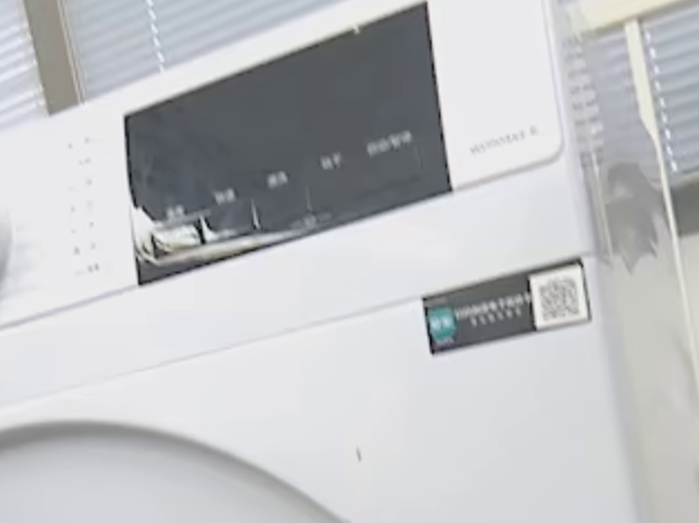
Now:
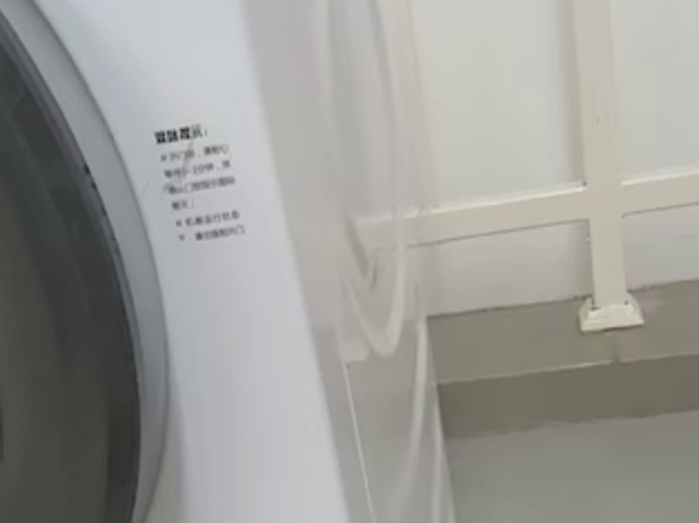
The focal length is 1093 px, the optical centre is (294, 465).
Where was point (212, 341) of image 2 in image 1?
out of view
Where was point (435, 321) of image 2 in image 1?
out of view
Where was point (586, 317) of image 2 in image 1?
out of view
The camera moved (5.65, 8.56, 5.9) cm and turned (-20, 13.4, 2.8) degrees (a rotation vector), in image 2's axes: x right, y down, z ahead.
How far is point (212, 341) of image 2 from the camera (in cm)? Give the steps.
Match in image 1: out of view, so can't triangulate
Estimated depth ≈ 45.4 cm
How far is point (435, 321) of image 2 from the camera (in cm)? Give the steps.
Match in image 1: out of view, so can't triangulate
Estimated depth ≈ 121.6 cm
